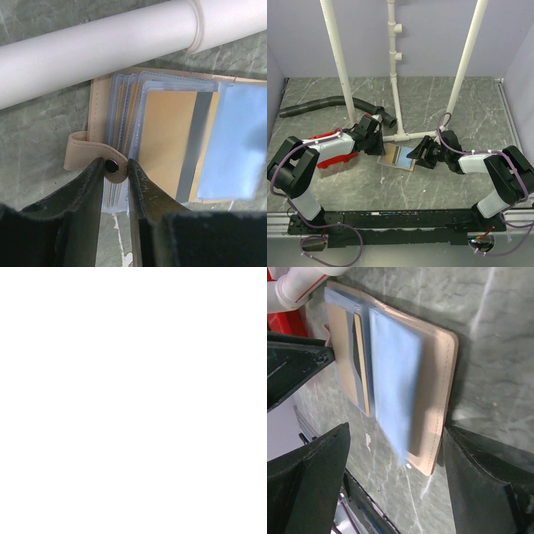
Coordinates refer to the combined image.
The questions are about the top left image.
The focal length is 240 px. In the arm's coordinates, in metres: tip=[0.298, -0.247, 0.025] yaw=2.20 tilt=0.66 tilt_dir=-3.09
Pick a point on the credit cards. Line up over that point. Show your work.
Credit cards: at (115, 196)
Where the gripper would land: (115, 163)
Offset right in the picture ≈ 0.000 m
Offset up in the picture ≈ -0.025 m
Picture right, in the arm's axes = (cos(yaw), sin(yaw)) = (cos(2.20), sin(2.20)) = (-0.589, 0.808)
Picture up, in the arm's axes = (-sin(yaw), cos(yaw)) = (-0.808, -0.589)
Move = offset right × picture right + offset up × picture up = 0.000 × (-0.589, 0.808) + (-0.025) × (-0.808, -0.589) = (0.020, 0.015) m
Target = tip + move = (0.298, -0.247) + (0.020, 0.015) = (0.318, -0.232) m
Length of the move = √(0.020² + 0.015²) = 0.025 m
Lined up before moving (within 0.02 m)? 0.025 ≥ 0.02, so no
